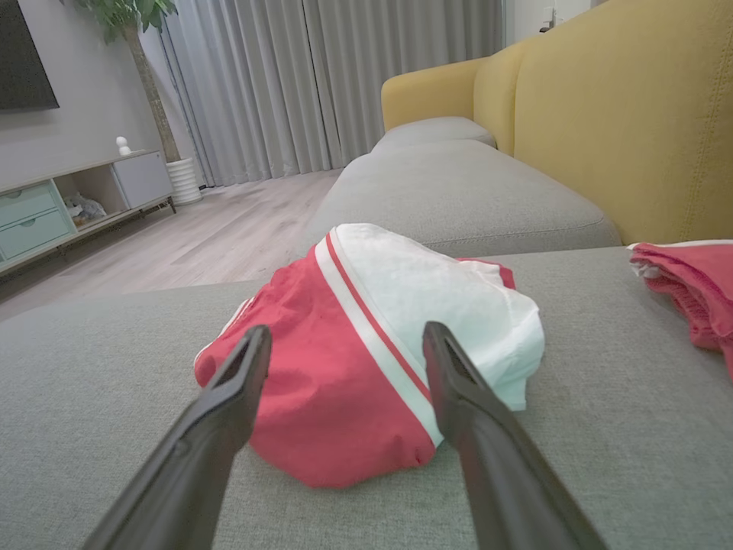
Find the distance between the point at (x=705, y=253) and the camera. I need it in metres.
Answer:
0.27
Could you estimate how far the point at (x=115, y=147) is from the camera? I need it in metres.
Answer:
2.81
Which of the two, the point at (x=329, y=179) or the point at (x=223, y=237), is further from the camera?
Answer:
point at (x=329, y=179)
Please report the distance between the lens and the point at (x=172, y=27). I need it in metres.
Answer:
3.38
